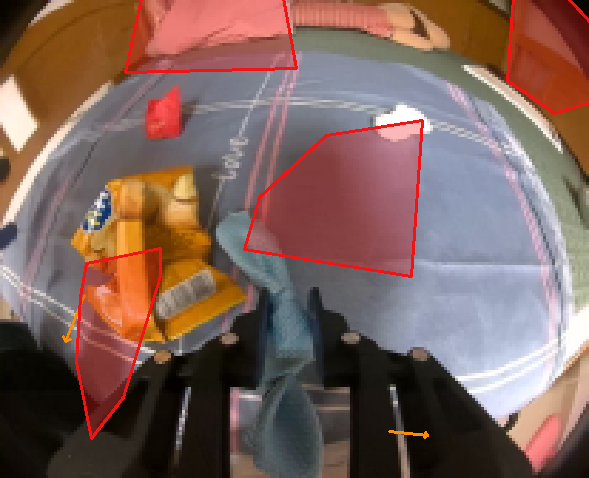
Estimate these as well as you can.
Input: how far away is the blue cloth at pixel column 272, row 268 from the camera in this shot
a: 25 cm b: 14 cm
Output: b: 14 cm
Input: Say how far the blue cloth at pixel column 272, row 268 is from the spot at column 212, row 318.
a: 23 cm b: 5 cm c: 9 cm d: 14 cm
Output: b: 5 cm
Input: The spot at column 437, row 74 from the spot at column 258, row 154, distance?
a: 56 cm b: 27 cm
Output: a: 56 cm
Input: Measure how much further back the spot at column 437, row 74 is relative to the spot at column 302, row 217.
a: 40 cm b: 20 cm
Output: b: 20 cm
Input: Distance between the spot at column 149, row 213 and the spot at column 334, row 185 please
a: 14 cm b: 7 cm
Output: a: 14 cm
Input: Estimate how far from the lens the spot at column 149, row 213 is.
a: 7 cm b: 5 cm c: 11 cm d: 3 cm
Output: c: 11 cm
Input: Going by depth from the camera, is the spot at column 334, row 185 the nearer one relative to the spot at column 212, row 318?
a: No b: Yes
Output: a: No
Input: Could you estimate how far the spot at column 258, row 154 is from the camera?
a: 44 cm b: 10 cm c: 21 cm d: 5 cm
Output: c: 21 cm
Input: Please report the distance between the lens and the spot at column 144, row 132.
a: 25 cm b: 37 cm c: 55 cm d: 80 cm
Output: a: 25 cm
